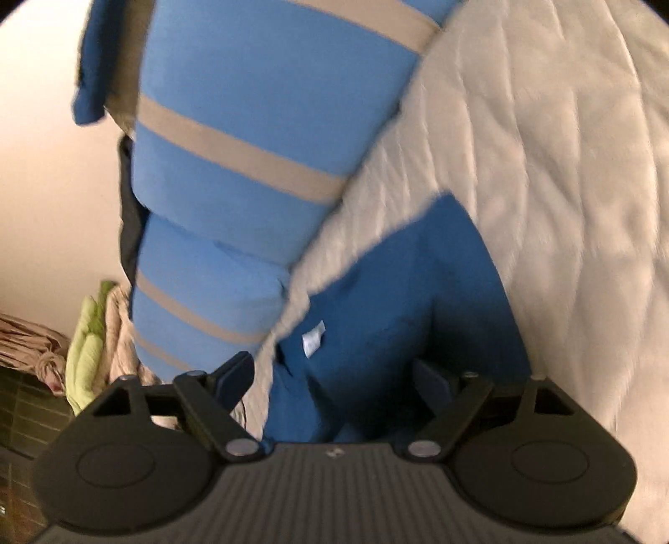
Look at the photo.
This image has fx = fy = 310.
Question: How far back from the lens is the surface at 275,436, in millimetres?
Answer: 456 mm

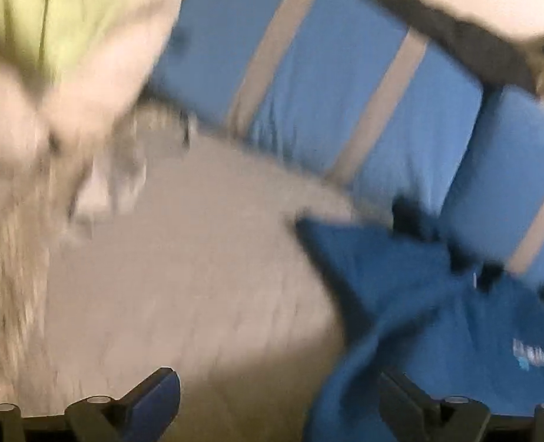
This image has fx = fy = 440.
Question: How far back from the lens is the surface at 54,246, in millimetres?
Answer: 383 mm

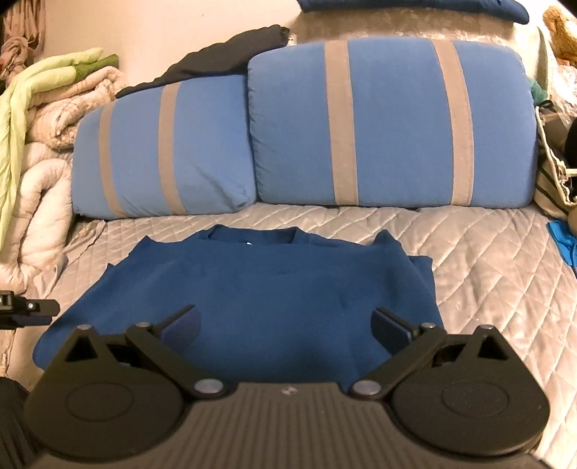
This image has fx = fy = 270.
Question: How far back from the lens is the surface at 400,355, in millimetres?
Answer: 69 mm

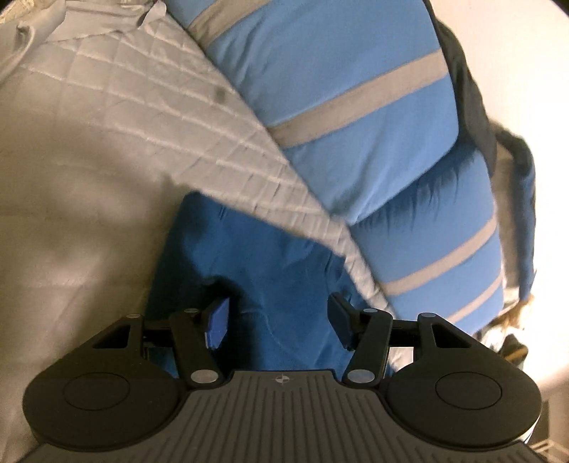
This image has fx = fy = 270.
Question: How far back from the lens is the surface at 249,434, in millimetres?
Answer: 42 mm

